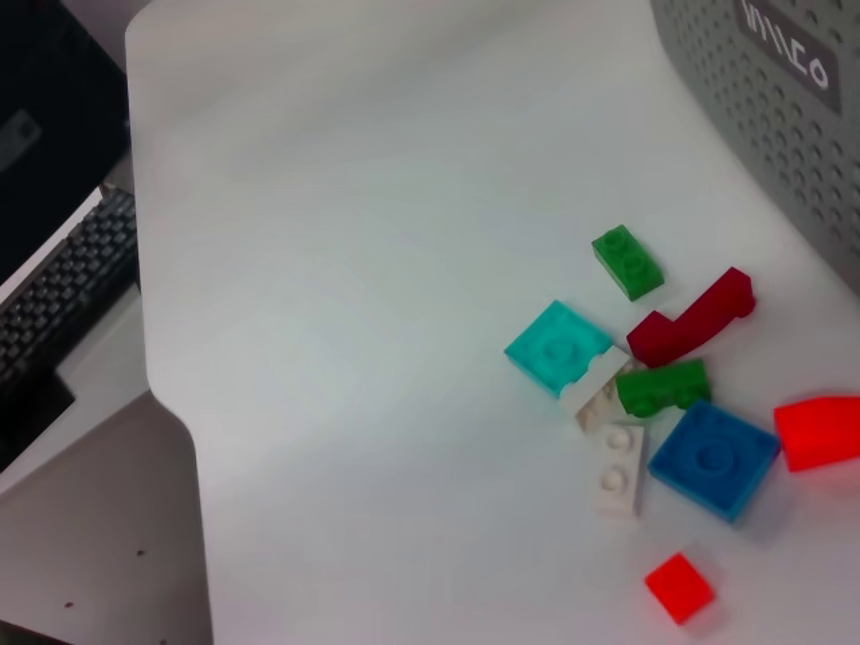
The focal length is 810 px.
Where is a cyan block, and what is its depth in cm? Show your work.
Pixel: (563, 344)
Endpoints: (530, 376), (586, 319)
Size in pixels = √((586 − 530)² + (376 − 319)²) = 80 px
Physical size ≈ 3.2 cm
Depth = focal length × physical size ÷ size in pixels = 810 × 3.2 ÷ 80 = 32.4 cm
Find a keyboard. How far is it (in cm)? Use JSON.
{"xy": [54, 288], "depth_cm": 84.1}
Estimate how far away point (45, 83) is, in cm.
70.0
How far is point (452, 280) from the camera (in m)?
0.389
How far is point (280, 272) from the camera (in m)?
0.442
